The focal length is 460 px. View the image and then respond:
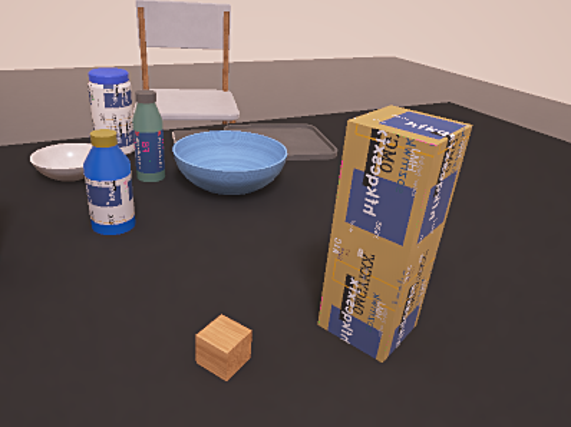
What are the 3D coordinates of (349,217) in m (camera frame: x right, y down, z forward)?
(0.054, 0.003, 0.393)

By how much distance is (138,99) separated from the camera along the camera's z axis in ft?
2.195

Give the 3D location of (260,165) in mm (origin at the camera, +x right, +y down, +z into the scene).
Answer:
(-42, -80, 769)

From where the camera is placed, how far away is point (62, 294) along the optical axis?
46.9 centimetres

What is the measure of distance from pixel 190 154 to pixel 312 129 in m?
0.344

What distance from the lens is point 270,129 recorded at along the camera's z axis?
98.7 centimetres

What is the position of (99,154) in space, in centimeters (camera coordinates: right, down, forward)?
(-21.8, -7.0, 53.6)

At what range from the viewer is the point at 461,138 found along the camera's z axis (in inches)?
14.34

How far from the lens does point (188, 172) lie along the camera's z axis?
2.156 feet

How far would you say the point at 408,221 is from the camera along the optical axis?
359 mm

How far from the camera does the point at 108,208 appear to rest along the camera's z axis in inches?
21.99

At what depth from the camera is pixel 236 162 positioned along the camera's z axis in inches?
30.81

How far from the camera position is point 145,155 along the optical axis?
27.55 inches

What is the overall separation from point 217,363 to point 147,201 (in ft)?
1.131
